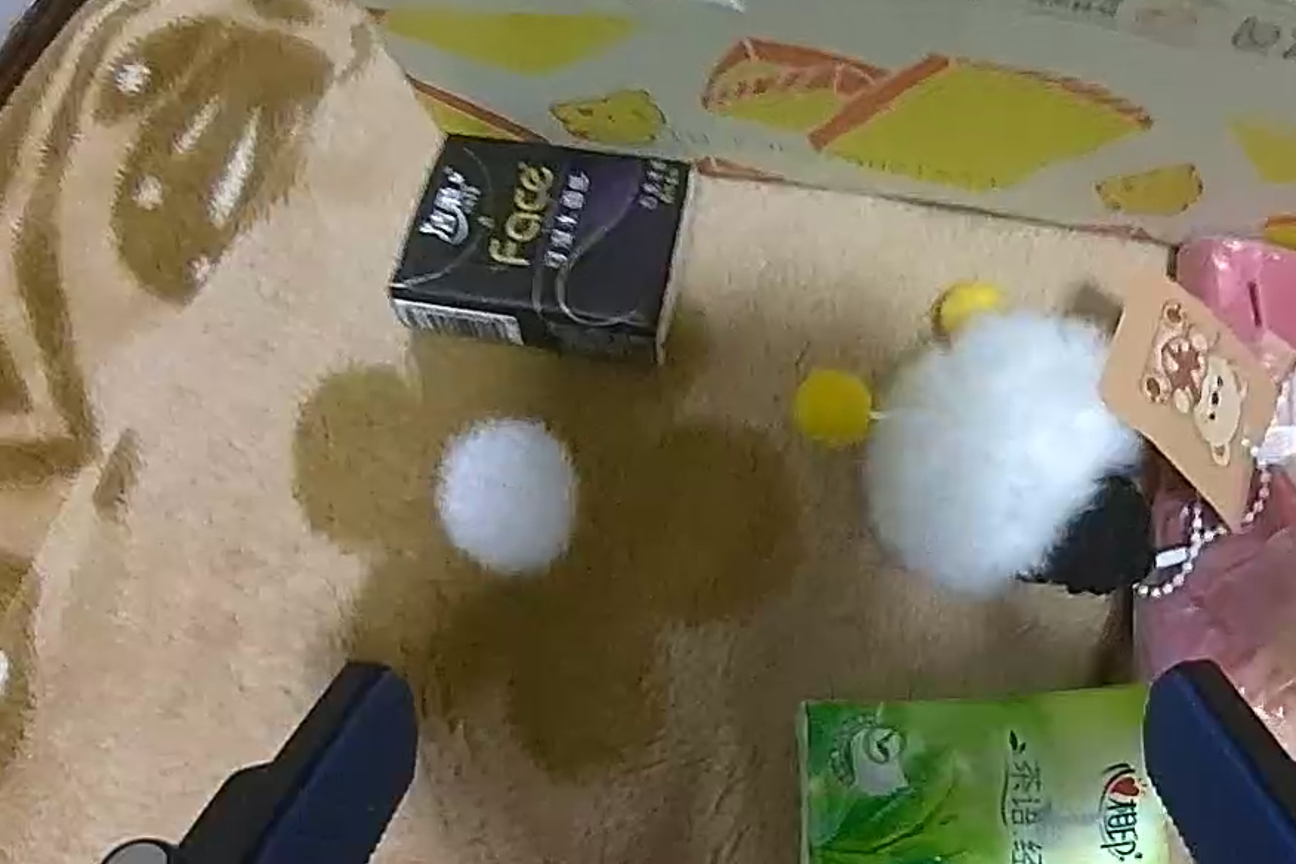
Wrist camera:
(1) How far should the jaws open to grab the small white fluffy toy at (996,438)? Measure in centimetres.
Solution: Roughly 6.1 cm.
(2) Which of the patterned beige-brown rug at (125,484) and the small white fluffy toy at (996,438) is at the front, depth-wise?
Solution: The small white fluffy toy.
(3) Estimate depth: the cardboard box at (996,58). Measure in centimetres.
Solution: Roughly 15.7 cm.
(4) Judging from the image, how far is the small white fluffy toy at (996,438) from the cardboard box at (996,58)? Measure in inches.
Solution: Roughly 2.8 in.
